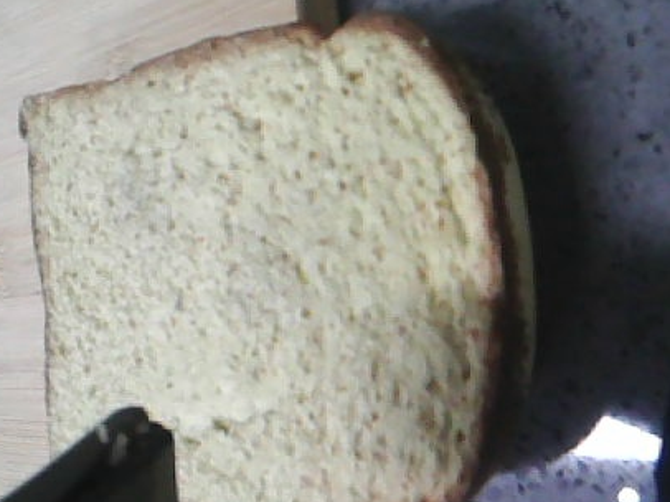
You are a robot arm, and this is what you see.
1. which one is more distant the spot at 185,96 or the spot at 581,451
spot at 185,96
2. If I'm looking through this camera, how far away is the spot at 146,56 (millimeters)?
235
3. Distance of the spot at 555,441 from the lens (millimeters)?
173
4. What depth would a depth sensor at the camera report for the spot at 51,468 (millimeters)?
98
5. How far does the camera sit from the spot at 390,278 (millimeters)?
160
6. What's the as-the-crow-flies distance from the spot at 555,441 to the spot at 185,96 (millimeters)?
115
